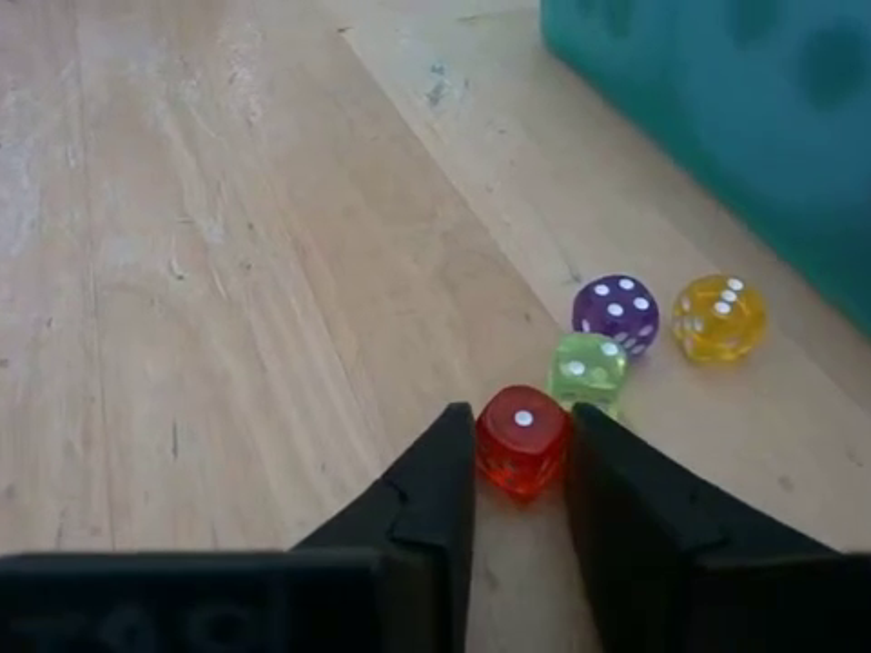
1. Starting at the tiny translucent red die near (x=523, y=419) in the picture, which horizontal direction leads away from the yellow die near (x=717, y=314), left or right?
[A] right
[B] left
[B] left
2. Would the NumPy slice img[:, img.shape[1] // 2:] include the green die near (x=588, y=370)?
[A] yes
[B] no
[A] yes
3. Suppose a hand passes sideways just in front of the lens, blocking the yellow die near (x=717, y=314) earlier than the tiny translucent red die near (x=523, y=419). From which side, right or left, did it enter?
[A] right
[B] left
[A] right
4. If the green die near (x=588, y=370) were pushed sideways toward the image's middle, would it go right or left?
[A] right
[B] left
[B] left
